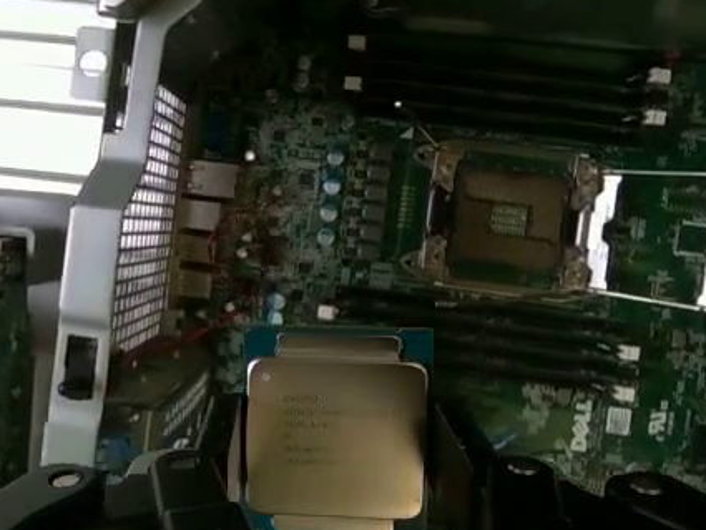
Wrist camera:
What's the depth to the green motherboard at (338,181)? No need to be exact.

~34cm

Is the socket at (500,218) or the cpu at (334,436) the nearer one?

the cpu

Which is closer: the spot at (120,329), the spot at (592,260)?

the spot at (120,329)

Distance of the spot at (545,206) from camera < 20cm? (yes/no)

no

So how far away from us is the spot at (474,284) in this picture? No need to be exact.

~35cm

